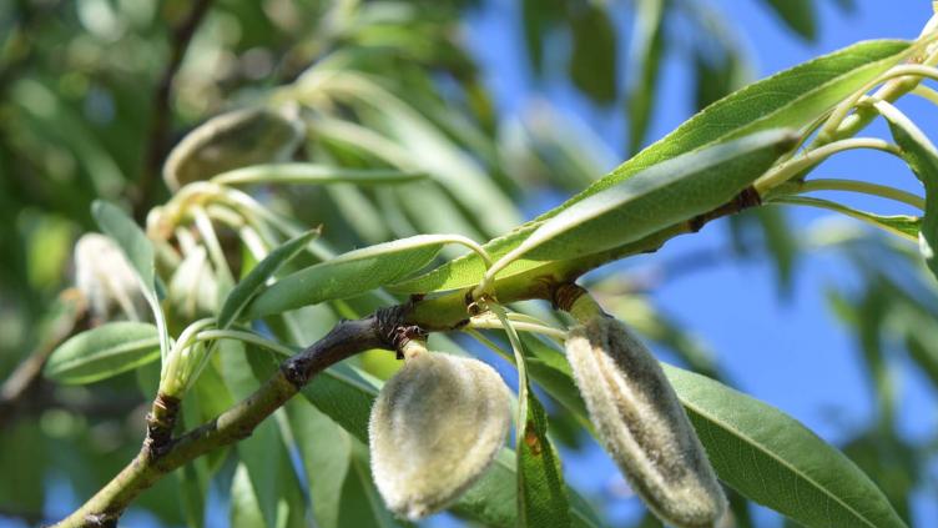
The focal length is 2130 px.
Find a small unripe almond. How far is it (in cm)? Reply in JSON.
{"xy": [645, 426], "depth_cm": 25.7}
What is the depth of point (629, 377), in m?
0.260
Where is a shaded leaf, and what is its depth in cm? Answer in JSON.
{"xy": [792, 471], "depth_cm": 28.9}
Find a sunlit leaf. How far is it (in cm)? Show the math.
Position in the image: (347, 275)
Opposite edges: (245, 312), (444, 242)
Span in pixels = √((444 - 245)² + (312 - 242)²) = 211 px
True span ≈ 2.8 cm
Distance = focal length × true span / span in pixels = 2130 × 2.8 / 211 = 28.3 cm
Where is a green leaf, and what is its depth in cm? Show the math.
Position in the image: (702, 130)
Opposite edges: (403, 291), (908, 44)
Span in pixels = √((908 - 403)² + (291 - 44)²) = 562 px
True span ≈ 7.1 cm
Distance = focal length × true span / span in pixels = 2130 × 7.1 / 562 = 26.9 cm
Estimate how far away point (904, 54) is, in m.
0.269
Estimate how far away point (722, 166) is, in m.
0.249
